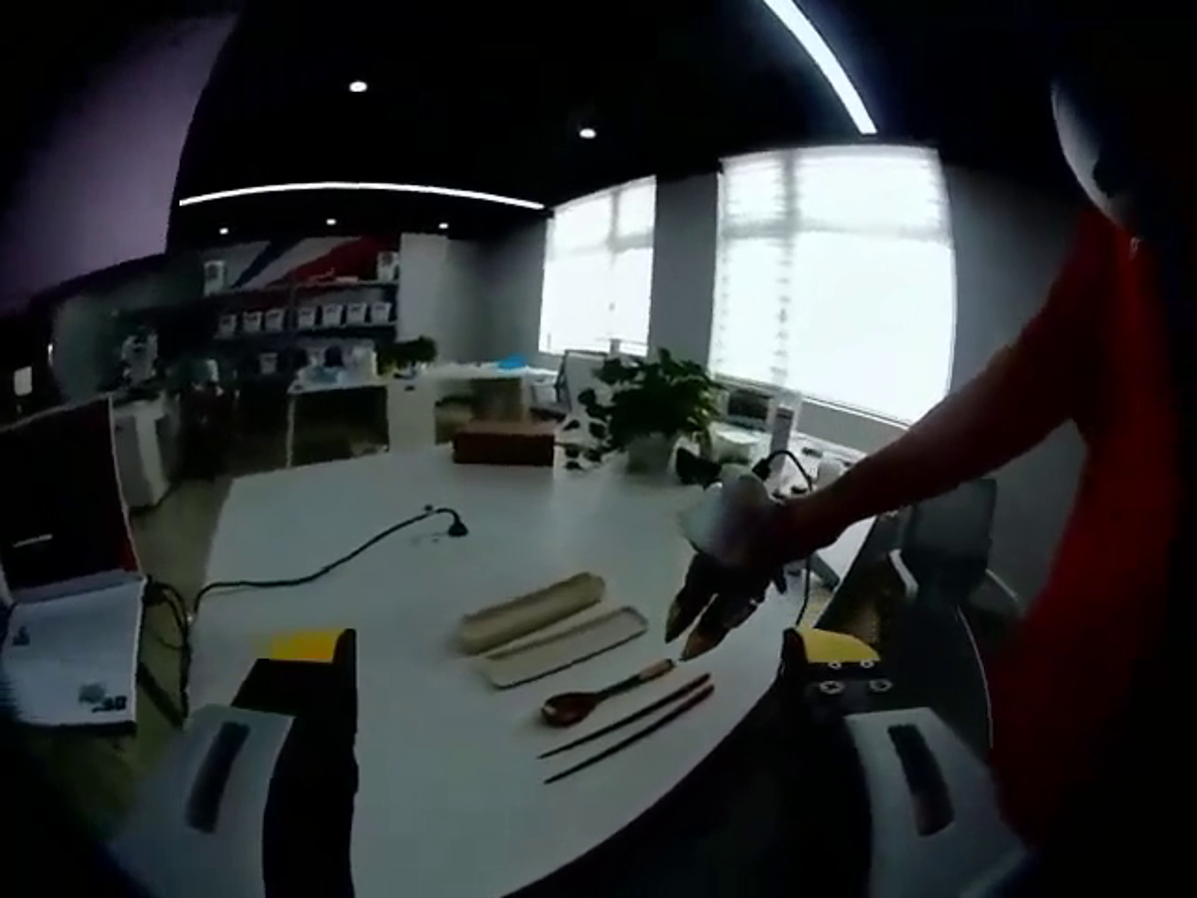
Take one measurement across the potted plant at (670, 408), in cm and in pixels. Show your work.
Physical span ~ 37.7 cm
Endpoints: (590, 422), (715, 401)
Apparent span = sqrt((715 - 590)**2 + (422 - 401)**2) = 127 px
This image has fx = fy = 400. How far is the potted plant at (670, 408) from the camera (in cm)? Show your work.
Distance from the camera = focal length * physical span / apparent span = 400 * 37.7 / 127 = 118.7 cm
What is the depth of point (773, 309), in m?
2.52
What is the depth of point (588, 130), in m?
2.38
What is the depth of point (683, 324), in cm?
313.2
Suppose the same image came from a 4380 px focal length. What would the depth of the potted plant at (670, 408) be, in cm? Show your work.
Distance from the camera = focal length * physical span / apparent span = 4380 * 37.7 / 127 = 1300.2 cm
